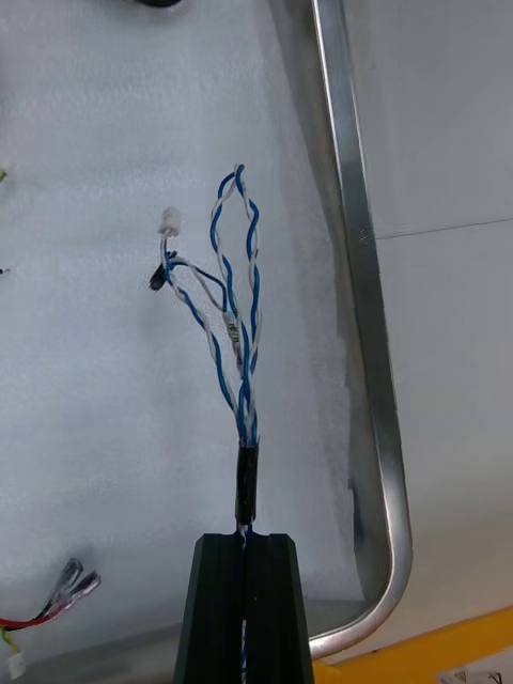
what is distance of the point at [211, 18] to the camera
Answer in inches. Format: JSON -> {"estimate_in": 6.5}
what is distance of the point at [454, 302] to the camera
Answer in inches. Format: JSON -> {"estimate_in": 8.1}
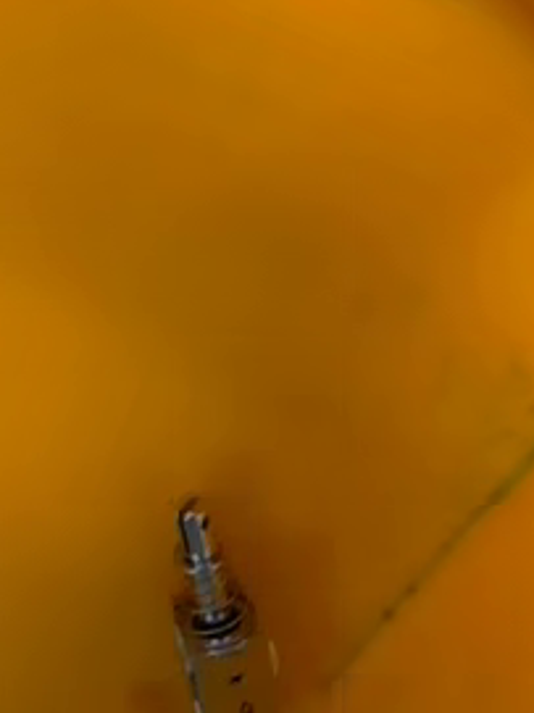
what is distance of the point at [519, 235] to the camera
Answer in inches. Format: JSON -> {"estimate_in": 6.8}
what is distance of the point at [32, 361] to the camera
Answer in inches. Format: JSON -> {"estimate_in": 6.3}
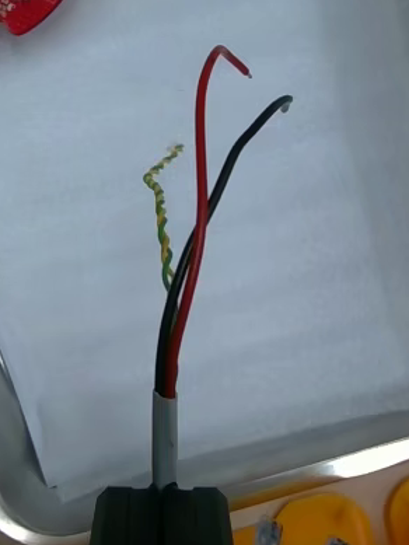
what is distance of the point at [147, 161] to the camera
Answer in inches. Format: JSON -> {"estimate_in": 9.2}
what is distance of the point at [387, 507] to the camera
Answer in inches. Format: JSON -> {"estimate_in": 11.5}
